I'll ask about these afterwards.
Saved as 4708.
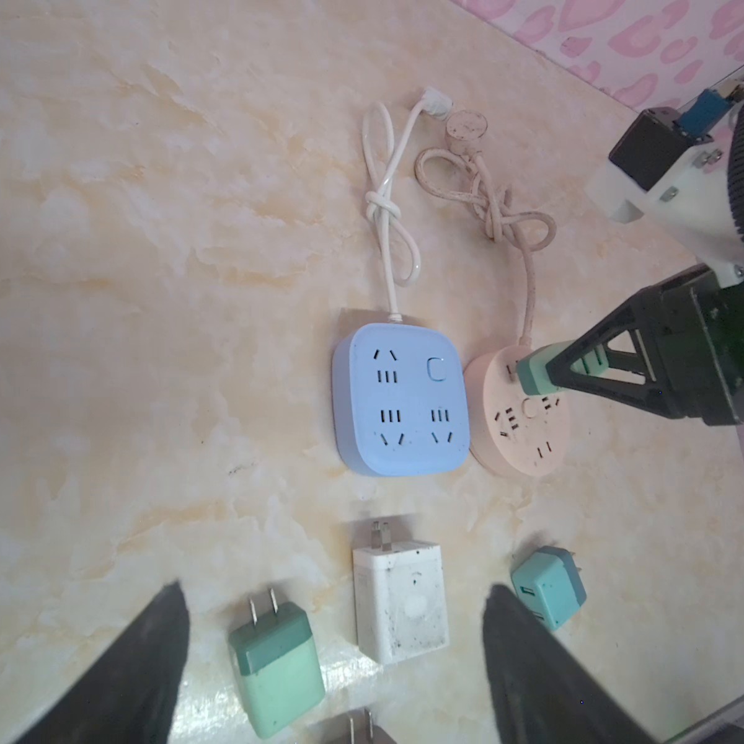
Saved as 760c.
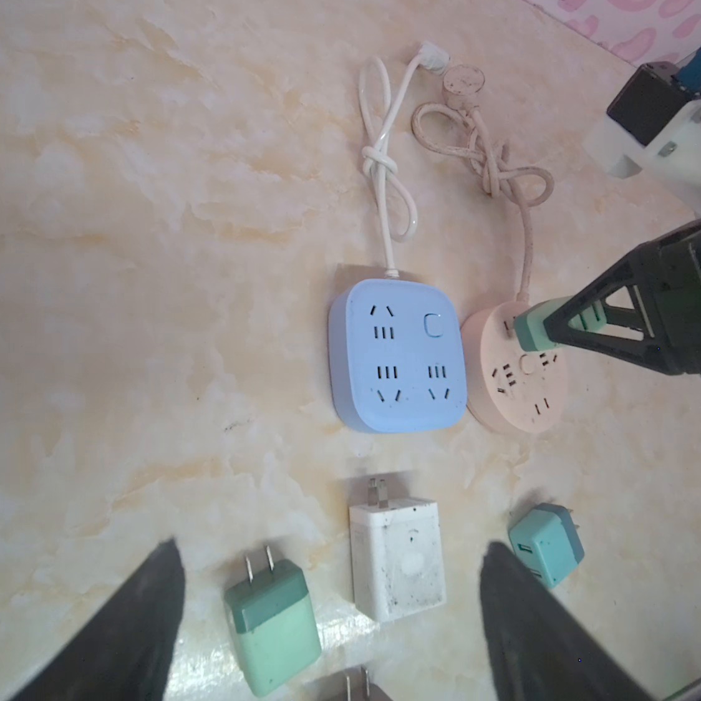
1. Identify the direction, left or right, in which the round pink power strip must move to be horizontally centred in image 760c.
Left
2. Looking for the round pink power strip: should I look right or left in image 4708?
Right
